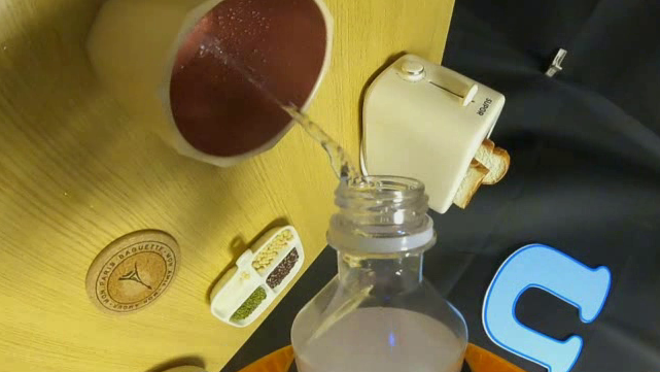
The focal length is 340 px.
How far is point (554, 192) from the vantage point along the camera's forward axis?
2.255 feet

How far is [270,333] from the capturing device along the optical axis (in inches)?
24.05

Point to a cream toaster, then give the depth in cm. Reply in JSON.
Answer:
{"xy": [429, 128], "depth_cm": 36.9}

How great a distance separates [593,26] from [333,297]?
3.562 feet

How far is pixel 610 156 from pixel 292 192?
893 mm

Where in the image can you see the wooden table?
(26, 159)

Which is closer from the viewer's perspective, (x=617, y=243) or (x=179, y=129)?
(x=179, y=129)

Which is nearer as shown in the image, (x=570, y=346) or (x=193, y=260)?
(x=193, y=260)

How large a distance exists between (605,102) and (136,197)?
118.5 centimetres

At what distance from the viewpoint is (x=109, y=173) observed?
182 millimetres

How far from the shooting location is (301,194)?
17.54 inches

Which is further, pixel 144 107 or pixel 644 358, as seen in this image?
pixel 644 358

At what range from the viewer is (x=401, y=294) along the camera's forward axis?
0.10 meters

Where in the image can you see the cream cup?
[209,66]

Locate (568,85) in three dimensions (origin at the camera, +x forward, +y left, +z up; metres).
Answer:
(0.813, -0.722, 0.380)

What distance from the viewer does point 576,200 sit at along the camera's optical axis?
2.198ft

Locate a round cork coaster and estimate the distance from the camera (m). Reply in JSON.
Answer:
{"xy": [133, 271], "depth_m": 0.224}

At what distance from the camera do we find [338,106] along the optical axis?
40.1 centimetres

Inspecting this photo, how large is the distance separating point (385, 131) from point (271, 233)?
0.661ft

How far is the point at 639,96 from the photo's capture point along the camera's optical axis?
67.6 centimetres

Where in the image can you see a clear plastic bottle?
[379, 313]

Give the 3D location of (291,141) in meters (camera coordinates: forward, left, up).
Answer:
(0.361, 0.042, 0.055)
